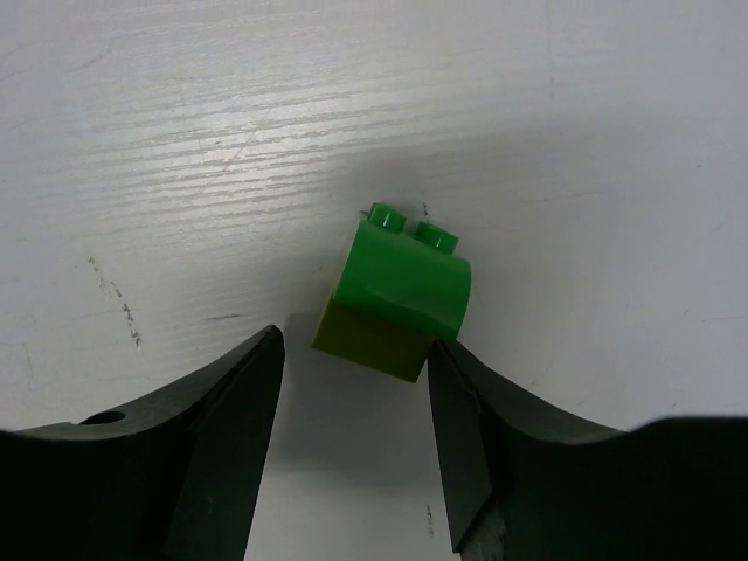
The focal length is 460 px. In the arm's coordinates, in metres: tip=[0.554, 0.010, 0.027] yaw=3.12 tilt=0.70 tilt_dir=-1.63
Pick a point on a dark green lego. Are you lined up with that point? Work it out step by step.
Dark green lego: pixel (401, 295)
Spot straight below the gripper: (355, 338)
Gap right in the picture ≈ 0.012 m
Gap up in the picture ≈ 0.020 m
Picture right, in the arm's axes = (cos(yaw), sin(yaw)) = (cos(3.12), sin(3.12)) = (-1.000, 0.022)
Picture up, in the arm's axes = (-sin(yaw), cos(yaw)) = (-0.022, -1.000)
Move = gap right × picture right + gap up × picture up = 0.012 × (-1.000, 0.022) + 0.020 × (-0.022, -1.000) = (-0.012, -0.020) m
New position = tip + move = (0.554, 0.010) + (-0.012, -0.020) = (0.542, -0.010) m
Distance to move = √((-0.012)² + (-0.020)²) = 0.023 m
Lined up (within 0.02 m)? 0.023 ≥ 0.02, so no
